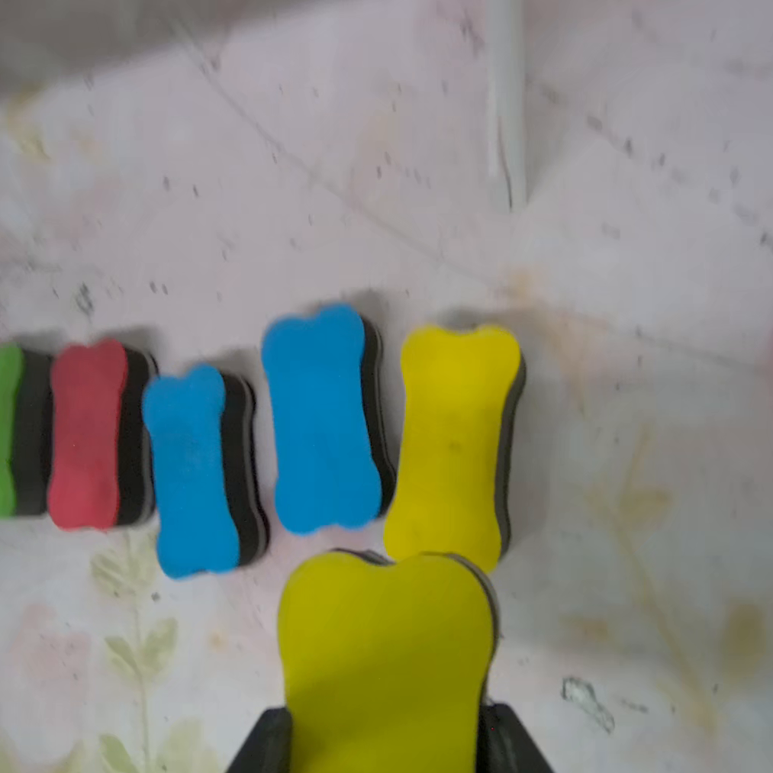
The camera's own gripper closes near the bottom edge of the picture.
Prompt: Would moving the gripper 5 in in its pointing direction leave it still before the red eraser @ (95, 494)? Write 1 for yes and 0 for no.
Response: 0

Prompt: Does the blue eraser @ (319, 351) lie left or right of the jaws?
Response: left

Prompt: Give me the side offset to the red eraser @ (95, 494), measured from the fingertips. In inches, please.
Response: left by 4.5 in

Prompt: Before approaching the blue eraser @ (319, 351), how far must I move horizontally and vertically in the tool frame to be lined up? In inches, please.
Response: left by 0.9 in, up by 1.4 in

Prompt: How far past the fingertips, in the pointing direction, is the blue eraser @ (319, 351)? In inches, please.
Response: 4.2 in

